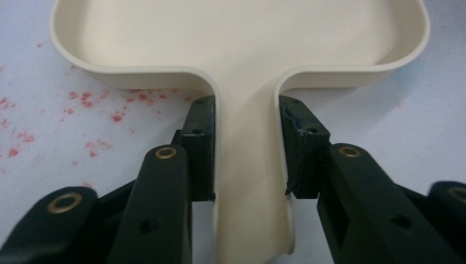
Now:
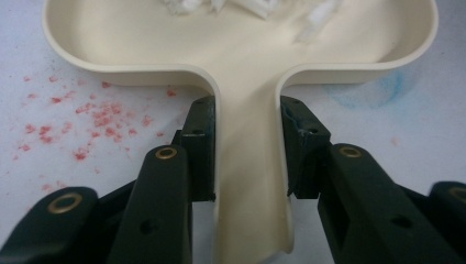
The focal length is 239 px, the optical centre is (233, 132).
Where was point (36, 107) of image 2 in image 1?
[77, 77]
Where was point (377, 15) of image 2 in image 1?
out of view
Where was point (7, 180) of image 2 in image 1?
[54, 139]
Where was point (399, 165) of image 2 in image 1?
[403, 126]
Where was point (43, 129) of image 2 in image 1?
[84, 95]
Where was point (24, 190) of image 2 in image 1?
[69, 148]
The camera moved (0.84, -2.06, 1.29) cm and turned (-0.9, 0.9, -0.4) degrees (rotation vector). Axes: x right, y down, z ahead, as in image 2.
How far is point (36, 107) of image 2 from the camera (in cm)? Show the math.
Match in image 1: (77, 77)
Lens distortion: small
Without the rotation = (77, 77) rotated by (0.9, -0.9, 0.4) degrees = (71, 71)
Disparity in y = 71 - 107 = -36 px
Pixels from centre = 71 - 132 = -61 px
Depth = (focal length * move down - pixels from centre * move ahead) / disparity = (239 * (-2.06) - (-61) * 1.29) / (-36) = (-492.34 - (-78.69)) / (-36) = -413.65 / (-36) = 11.5 cm
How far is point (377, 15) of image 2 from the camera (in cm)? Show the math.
Match in image 1: out of view, so can't triangulate
Depth ~ 12.0 cm
